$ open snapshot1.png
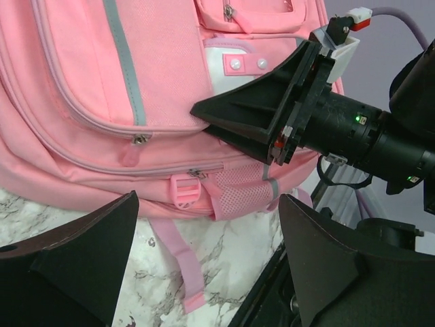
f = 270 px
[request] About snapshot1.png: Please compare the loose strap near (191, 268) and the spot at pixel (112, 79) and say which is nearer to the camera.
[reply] The spot at pixel (112, 79)
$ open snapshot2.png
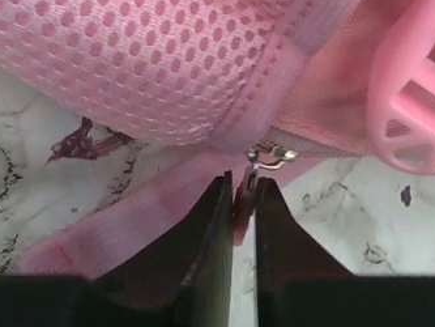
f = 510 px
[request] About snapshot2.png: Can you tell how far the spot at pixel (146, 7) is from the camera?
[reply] 10 cm
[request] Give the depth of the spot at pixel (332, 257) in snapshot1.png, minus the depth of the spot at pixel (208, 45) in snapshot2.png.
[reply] -2 cm
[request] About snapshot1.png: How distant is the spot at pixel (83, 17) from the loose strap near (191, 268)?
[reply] 26 cm
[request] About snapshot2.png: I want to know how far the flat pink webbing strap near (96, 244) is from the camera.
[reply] 16 cm
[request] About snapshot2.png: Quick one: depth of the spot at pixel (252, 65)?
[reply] 11 cm
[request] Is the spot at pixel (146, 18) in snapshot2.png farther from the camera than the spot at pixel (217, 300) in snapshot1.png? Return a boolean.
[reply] False
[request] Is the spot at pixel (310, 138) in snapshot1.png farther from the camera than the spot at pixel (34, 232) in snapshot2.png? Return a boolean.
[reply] True
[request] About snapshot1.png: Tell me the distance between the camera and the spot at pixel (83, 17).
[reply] 20 cm
